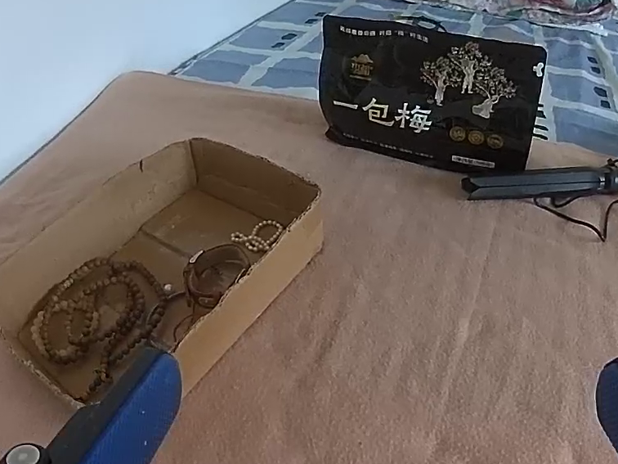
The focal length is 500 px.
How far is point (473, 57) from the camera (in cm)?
47.7
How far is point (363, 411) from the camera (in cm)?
31.7
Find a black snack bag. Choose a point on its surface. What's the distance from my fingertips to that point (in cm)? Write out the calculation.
Where the fingertips would meet: at (388, 344), depth ≈ 12.9 cm
Black snack bag: at (414, 93), depth ≈ 51.7 cm
Forward = object depth - fingertip depth = 51.7 - 12.9 = 38.8 cm
Right of the fingertips ≈ 3.0 cm
Down from the fingertips ≈ -15.3 cm
Straight-line distance = √(forward² + right² + down²) = √(38.8² + 3.0² + (-15.3)²) = 41.8 cm
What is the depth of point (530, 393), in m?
0.33
